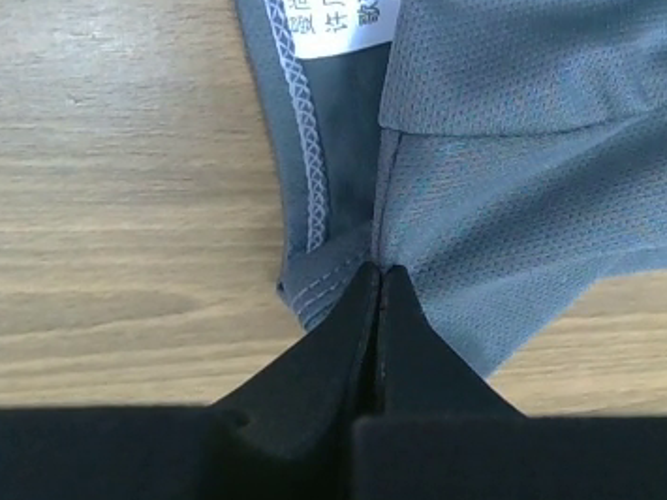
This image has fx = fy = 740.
What is the distance between the camera and pixel column 587, row 98?
A: 21 inches
B: 3 inches
C: 11 inches
D: 6 inches
Answer: D
Give the depth of pixel column 10, row 177 relative to the camera.
A: 7 inches
B: 11 inches
Answer: A
Hey, which is nearer the camera, pixel column 666, row 384 or pixel column 226, row 273?
A: pixel column 226, row 273
B: pixel column 666, row 384
Answer: A
